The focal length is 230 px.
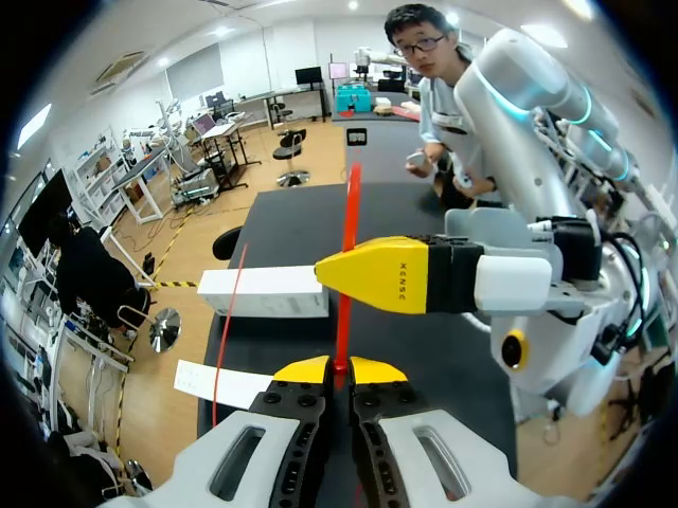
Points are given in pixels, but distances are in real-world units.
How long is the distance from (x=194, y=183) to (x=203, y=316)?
65.12 inches

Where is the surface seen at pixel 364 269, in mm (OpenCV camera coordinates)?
(8, 3, 87)

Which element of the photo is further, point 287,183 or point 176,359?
point 287,183

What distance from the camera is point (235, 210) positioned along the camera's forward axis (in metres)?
2.109

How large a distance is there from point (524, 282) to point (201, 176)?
2.797 metres

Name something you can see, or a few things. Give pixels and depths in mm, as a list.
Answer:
- white paper slip [217,383]: 289 mm
- long white box [263,291]: 405 mm

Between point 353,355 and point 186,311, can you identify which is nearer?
point 353,355

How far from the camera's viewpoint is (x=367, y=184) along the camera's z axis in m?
0.816

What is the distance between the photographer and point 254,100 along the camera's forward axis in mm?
3344

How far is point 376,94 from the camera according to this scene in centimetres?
217.4

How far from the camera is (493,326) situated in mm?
136

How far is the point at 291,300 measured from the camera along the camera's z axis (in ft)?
1.386

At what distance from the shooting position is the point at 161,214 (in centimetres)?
215.8

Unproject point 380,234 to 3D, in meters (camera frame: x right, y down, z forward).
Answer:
(0.107, -0.080, 0.641)

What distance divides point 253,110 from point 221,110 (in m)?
0.725

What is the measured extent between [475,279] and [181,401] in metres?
1.659

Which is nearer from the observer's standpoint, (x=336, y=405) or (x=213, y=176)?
(x=336, y=405)

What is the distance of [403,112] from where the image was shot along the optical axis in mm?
1491
